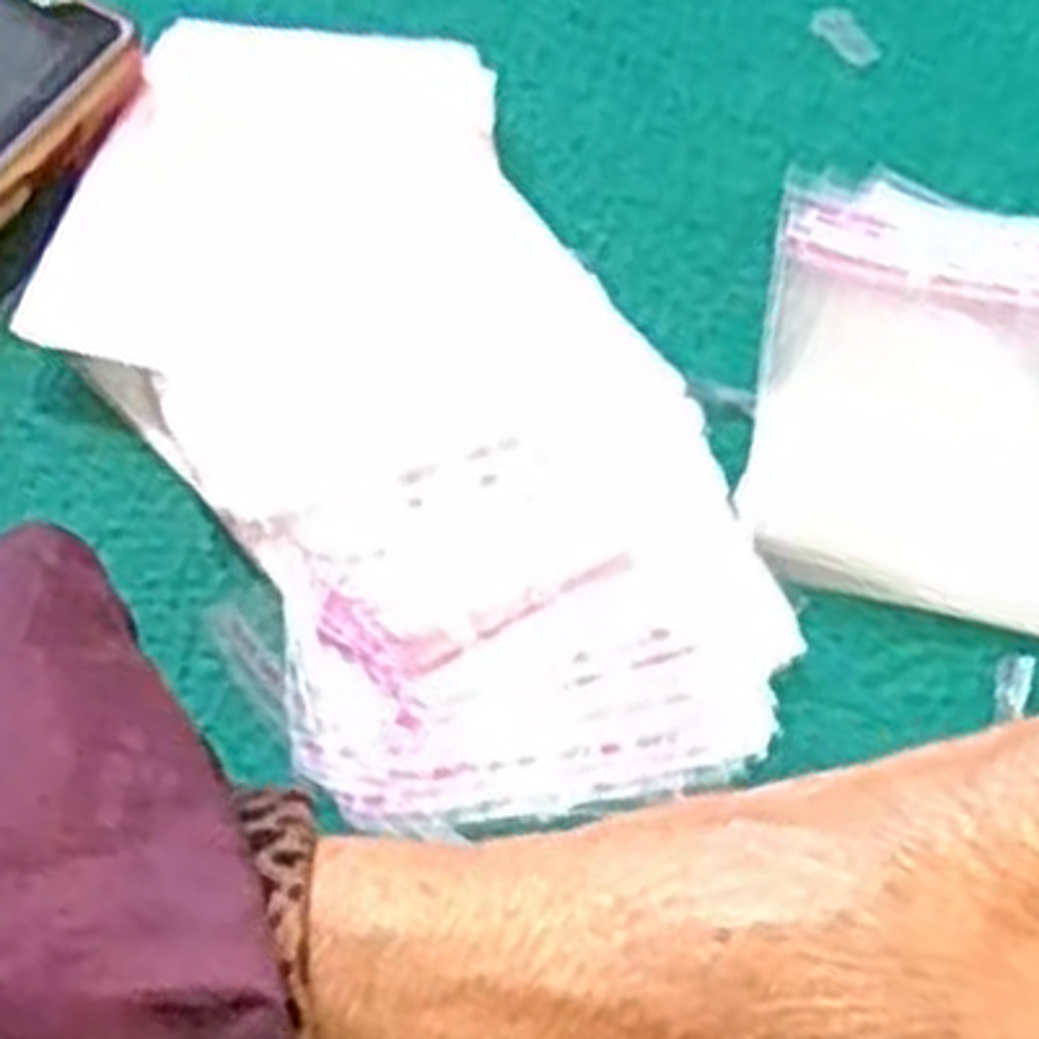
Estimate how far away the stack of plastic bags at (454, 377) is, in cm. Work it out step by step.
Edges: (173, 23), (657, 798)
Actual size: about 17.2 cm
Size in pixels = sqrt((657 - 173)^2 + (798 - 23)^2) = 914 px
Focal length: about 1940 px
Distance from the camera = focal length * actual size / size in pixels = 1940 * 17.2 / 914 = 36.5 cm
